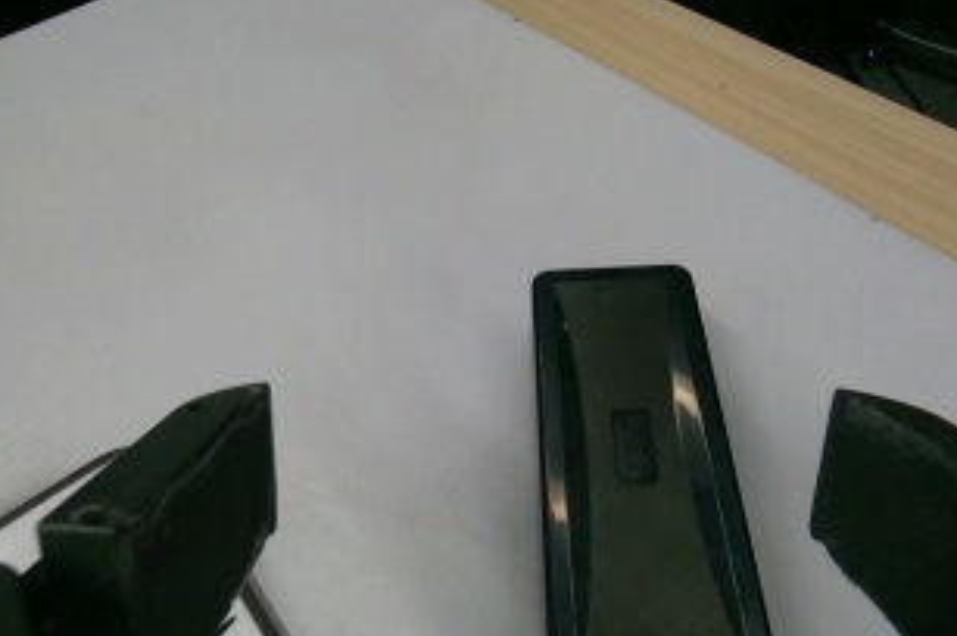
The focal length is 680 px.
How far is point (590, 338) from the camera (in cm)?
19.6
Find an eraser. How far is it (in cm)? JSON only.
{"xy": [643, 497], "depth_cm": 16.8}
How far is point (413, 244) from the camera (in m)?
0.264
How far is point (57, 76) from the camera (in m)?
0.360
